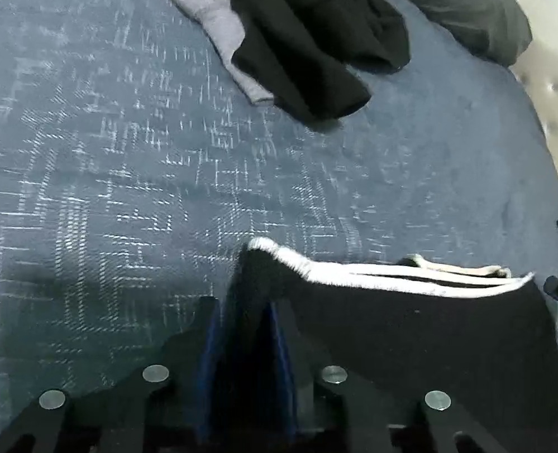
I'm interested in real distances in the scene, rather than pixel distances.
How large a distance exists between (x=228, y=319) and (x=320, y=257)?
62mm

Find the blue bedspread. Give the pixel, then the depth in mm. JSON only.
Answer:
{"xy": [18, 114], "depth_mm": 110}

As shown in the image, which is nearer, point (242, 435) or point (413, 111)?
point (242, 435)

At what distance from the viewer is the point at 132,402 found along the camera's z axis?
6.4 cm

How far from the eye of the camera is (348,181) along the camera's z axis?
211 millimetres

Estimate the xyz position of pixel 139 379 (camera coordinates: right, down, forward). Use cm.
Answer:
(-3.2, 3.7, 7.1)

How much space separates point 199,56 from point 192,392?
7.10 inches

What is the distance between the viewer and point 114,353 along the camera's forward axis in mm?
102

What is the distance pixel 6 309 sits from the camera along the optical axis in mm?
85

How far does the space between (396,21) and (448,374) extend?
405 millimetres

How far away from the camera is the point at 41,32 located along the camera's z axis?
128 millimetres

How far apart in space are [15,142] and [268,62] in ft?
0.481

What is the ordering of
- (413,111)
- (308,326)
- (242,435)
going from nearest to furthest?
1. (242,435)
2. (308,326)
3. (413,111)

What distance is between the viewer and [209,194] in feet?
0.493

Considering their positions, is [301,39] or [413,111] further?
[413,111]

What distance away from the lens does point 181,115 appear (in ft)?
0.520

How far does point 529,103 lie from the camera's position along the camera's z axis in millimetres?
848

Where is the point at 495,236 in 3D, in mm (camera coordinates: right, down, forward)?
(238, 13, 326)

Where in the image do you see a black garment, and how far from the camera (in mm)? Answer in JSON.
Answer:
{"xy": [410, 348], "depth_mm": 161}
